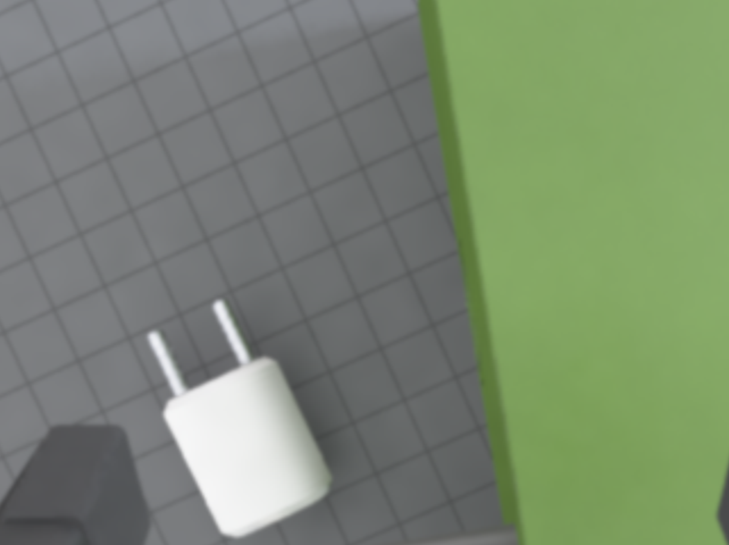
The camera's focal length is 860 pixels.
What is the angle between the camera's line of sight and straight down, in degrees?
5
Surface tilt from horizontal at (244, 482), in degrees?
0
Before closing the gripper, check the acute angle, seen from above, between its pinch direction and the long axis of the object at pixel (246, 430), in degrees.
66
